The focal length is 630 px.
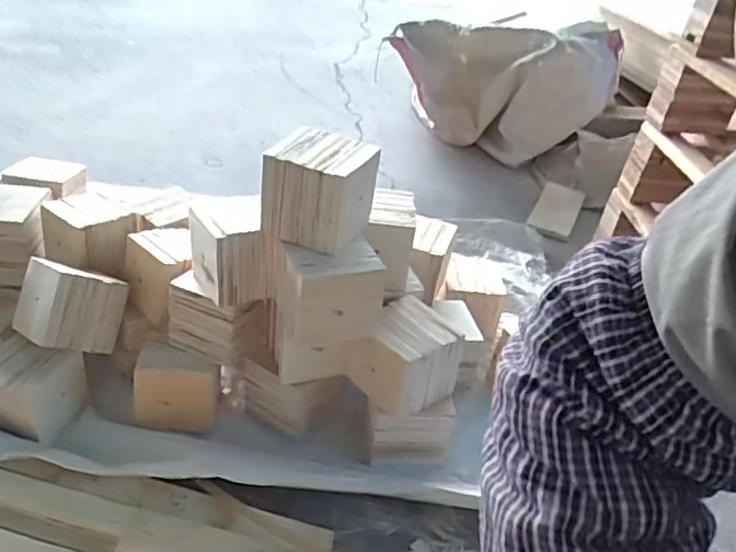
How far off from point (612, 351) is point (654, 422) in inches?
1.26

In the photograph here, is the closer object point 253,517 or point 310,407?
point 253,517

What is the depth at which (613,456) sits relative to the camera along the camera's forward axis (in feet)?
0.93

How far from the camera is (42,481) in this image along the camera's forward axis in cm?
65.8

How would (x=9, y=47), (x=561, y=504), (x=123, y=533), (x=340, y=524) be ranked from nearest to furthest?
(x=561, y=504) → (x=123, y=533) → (x=340, y=524) → (x=9, y=47)

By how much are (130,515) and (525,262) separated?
2.670 feet

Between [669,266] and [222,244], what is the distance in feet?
1.58

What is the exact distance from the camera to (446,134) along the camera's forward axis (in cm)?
160.0

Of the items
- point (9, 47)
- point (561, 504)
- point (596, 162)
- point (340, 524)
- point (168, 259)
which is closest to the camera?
point (561, 504)

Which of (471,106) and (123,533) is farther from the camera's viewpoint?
(471,106)

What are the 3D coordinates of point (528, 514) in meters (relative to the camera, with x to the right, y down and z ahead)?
(0.073, 0.108, 0.291)

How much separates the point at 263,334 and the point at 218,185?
28.53 inches

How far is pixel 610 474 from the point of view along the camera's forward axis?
28.1 centimetres

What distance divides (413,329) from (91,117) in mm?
1289

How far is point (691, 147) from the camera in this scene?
111.2 cm

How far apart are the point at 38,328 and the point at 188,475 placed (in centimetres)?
25.6

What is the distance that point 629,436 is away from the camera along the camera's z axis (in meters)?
0.28

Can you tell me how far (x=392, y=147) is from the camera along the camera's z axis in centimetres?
174.7

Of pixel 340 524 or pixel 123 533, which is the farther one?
pixel 340 524

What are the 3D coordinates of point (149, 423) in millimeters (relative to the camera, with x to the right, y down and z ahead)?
(-270, 182, 758)

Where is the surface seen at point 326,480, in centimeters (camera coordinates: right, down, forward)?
(-4.6, 22.6, 69.3)

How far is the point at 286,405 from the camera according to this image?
30.48 inches

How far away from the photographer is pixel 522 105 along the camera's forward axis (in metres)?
1.50
